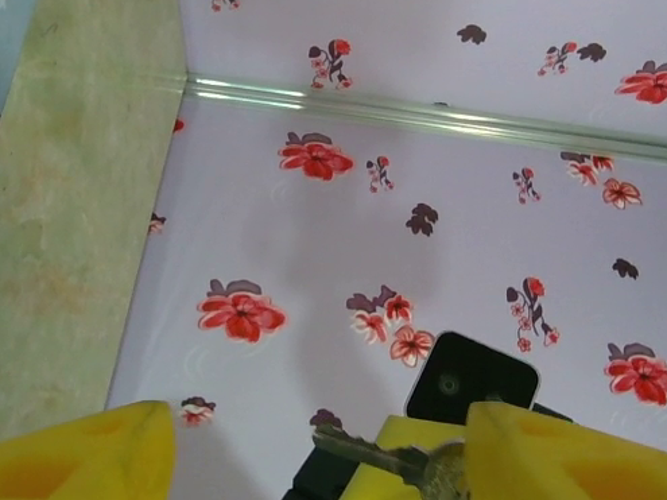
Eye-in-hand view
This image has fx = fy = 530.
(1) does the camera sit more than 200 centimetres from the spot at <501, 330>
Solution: no
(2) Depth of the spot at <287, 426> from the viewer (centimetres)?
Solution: I'd estimate 67.8 centimetres.
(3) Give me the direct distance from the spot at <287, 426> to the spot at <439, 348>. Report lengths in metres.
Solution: I'd say 0.511 metres.
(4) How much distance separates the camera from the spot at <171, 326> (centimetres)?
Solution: 70.3 centimetres, roughly.
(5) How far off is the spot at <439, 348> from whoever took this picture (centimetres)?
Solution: It's 21.3 centimetres away.
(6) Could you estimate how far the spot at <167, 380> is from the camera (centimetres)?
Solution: It's roughly 67.5 centimetres from the lens.
